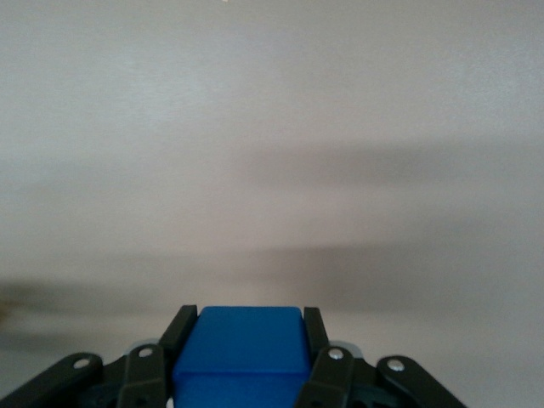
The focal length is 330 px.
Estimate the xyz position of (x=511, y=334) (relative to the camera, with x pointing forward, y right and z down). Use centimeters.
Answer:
(28.4, 20.7, 11.3)

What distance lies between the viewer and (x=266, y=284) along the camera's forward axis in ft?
0.925

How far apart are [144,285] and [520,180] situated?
1.044 ft

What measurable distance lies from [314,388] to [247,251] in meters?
0.187

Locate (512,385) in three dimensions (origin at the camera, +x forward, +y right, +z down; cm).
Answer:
(29.7, 21.7, 16.4)

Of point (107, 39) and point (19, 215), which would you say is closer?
point (107, 39)

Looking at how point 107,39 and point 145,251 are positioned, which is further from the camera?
point 145,251

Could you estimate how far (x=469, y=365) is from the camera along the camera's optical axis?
294mm

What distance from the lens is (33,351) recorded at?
0.311 metres

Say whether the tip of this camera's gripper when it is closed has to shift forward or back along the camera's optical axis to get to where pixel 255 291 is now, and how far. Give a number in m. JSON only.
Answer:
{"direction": "forward", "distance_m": 0.120}

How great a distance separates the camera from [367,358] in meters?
0.296

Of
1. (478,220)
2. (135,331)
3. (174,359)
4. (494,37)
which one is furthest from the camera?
(135,331)

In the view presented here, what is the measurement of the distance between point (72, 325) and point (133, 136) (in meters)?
0.188

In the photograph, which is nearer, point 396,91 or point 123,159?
point 396,91

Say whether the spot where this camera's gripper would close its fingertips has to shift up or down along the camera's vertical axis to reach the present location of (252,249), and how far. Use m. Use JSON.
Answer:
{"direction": "up", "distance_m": 0.023}

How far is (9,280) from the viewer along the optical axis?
29.3 cm

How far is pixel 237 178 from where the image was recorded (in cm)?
26.0

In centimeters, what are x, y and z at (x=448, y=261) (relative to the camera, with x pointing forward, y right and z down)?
(27.0, 14.4, 4.6)

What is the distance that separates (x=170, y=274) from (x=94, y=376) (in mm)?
183

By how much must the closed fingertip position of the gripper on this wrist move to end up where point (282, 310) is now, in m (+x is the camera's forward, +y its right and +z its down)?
(-0.008, 0.015, -0.010)

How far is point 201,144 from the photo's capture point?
255mm

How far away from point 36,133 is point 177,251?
144mm

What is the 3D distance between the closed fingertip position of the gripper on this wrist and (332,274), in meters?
0.128

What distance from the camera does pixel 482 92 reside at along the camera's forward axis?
0.236m

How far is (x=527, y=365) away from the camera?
0.291 m

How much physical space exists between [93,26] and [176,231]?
164mm

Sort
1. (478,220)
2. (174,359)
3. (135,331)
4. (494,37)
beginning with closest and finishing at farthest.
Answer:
(174,359), (494,37), (478,220), (135,331)
